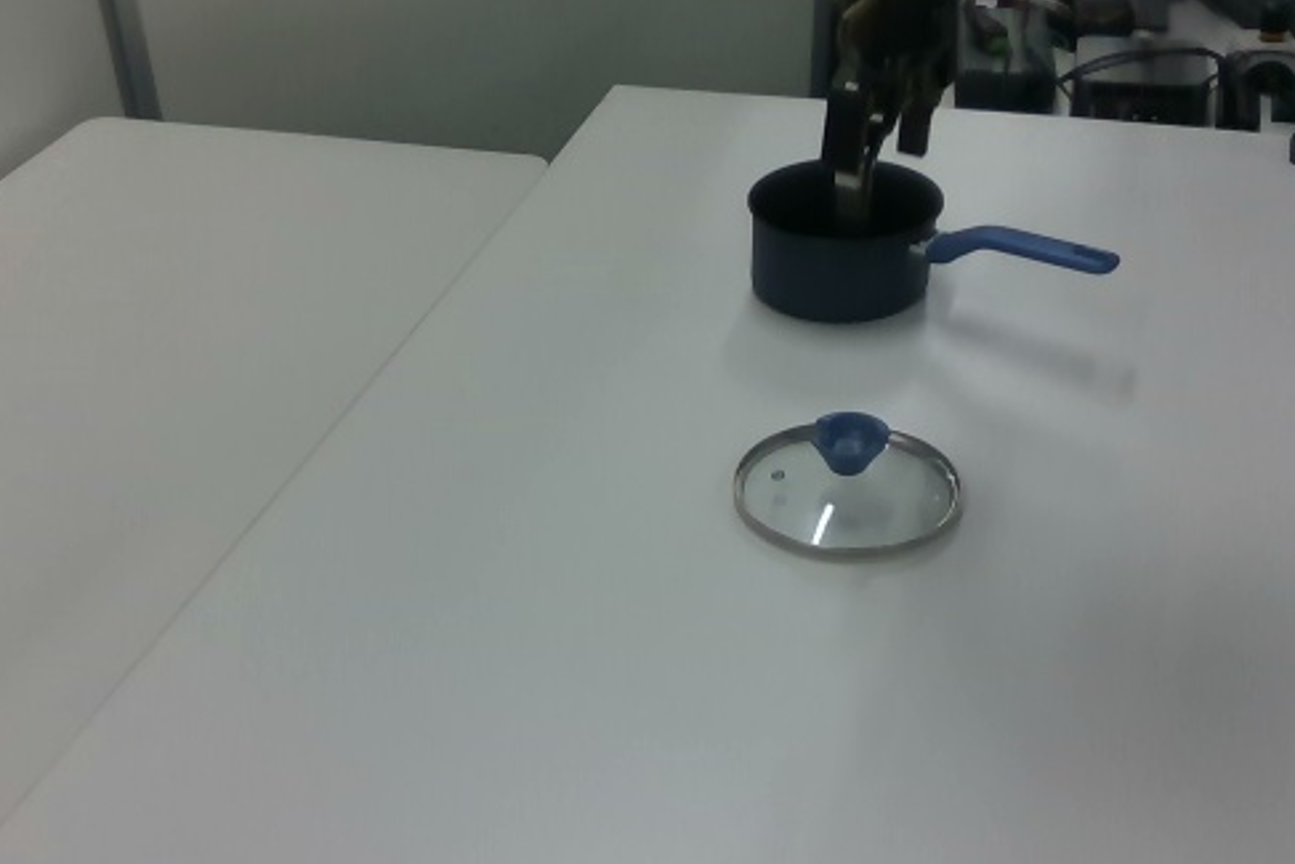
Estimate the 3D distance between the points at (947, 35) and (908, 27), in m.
0.04
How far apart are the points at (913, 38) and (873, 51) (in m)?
0.03
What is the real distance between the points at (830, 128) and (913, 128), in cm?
12.7
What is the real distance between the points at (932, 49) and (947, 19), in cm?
2.0
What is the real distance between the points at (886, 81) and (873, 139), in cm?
3.9
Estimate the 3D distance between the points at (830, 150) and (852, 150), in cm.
1.8
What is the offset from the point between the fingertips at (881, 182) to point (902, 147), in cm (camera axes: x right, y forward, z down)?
2.1, 2.5, -3.0
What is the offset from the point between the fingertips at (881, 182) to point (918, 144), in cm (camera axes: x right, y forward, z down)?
3.0, 1.5, -3.0
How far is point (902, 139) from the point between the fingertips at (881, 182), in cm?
4.6
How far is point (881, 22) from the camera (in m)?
1.04
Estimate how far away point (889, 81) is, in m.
1.07
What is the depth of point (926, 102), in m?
1.14
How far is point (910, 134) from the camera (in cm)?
117.3
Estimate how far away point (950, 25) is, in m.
1.05
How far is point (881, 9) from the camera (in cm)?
103.7
